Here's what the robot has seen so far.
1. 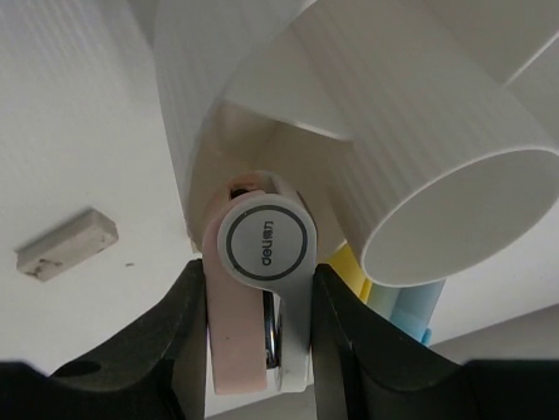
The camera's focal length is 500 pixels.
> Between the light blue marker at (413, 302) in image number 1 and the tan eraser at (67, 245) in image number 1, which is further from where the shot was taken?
The tan eraser.
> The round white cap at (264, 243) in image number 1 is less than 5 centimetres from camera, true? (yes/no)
No.
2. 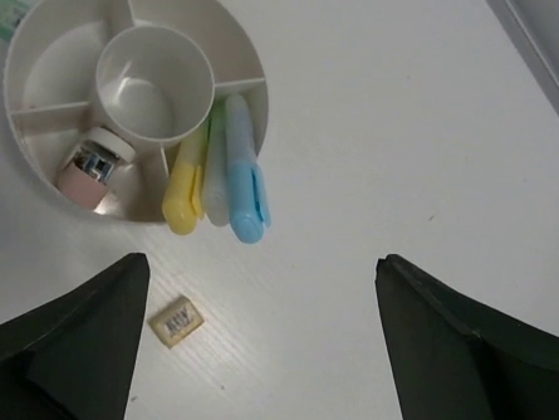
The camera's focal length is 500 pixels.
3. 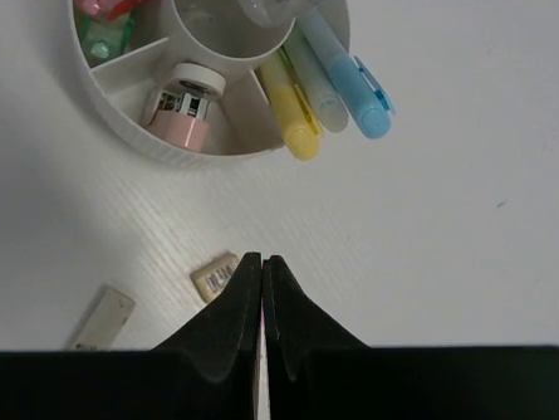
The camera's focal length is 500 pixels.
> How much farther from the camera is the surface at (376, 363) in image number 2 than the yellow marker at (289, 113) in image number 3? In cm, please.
19.9 centimetres.
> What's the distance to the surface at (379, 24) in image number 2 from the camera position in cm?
About 45.7 centimetres.
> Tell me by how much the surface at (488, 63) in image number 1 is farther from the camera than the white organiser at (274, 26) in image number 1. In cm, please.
About 3.3 centimetres.
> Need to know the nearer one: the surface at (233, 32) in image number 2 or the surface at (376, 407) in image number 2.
The surface at (233, 32) in image number 2.
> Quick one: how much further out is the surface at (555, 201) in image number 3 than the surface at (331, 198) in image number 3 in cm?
About 7.9 centimetres.
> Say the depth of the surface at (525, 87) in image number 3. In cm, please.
About 44.3 centimetres.
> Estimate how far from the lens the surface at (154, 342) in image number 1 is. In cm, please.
About 8.2 centimetres.
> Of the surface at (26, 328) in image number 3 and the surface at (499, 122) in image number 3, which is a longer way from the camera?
The surface at (499, 122) in image number 3.
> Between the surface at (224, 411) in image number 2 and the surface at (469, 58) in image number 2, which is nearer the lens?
The surface at (224, 411) in image number 2.
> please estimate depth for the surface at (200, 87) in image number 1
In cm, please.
About 11.9 centimetres.
